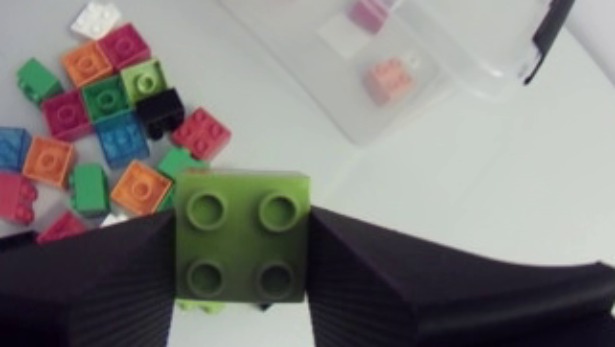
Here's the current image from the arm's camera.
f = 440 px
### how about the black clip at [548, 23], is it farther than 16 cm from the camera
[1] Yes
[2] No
[1] Yes

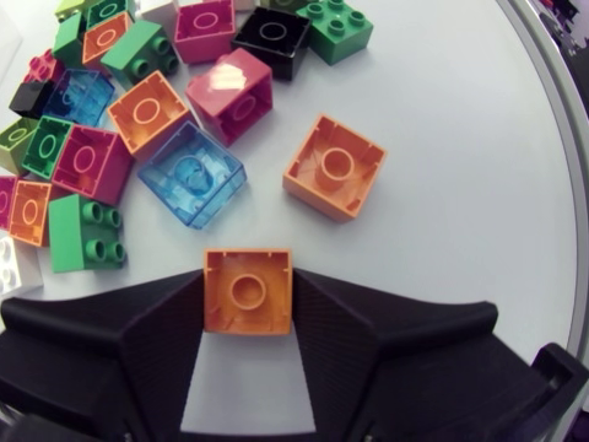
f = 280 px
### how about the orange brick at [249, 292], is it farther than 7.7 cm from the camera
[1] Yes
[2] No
[1] Yes

